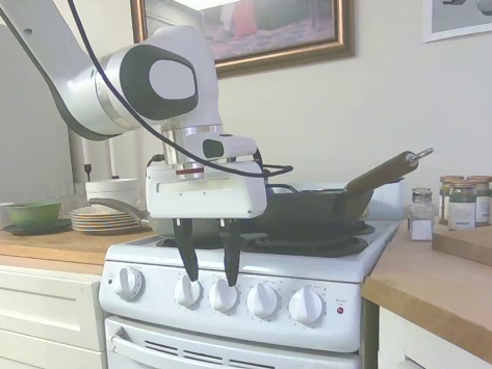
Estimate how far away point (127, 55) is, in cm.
45.3
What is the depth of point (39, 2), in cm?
47.4
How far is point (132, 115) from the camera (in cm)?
47.3
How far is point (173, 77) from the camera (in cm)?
47.9
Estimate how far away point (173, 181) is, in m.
0.600
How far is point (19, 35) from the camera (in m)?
0.480
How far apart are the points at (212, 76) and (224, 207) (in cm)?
17.5
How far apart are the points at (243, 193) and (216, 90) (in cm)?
14.9
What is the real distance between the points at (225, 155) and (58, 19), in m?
0.258
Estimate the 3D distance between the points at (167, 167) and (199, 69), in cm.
14.7
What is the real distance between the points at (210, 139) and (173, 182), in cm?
10.5
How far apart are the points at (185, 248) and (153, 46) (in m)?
0.283
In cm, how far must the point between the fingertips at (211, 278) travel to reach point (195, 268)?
3.5
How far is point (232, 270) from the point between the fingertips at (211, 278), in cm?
4.7
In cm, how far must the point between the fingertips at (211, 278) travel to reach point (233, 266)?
5.0
